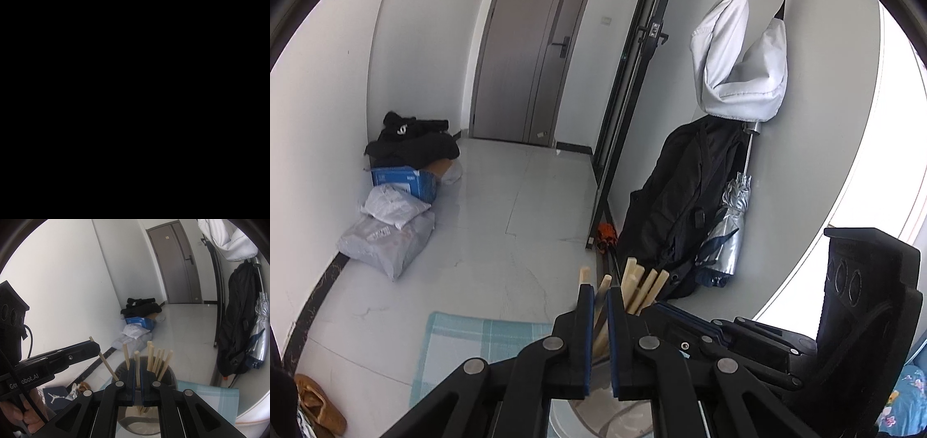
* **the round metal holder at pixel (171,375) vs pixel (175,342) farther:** pixel (175,342)
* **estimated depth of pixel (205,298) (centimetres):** 184.0
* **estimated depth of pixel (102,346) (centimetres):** 119.0
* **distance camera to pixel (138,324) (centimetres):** 138.5
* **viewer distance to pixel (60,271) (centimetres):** 66.3
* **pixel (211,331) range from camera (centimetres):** 107.6
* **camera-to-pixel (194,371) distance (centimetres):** 73.5
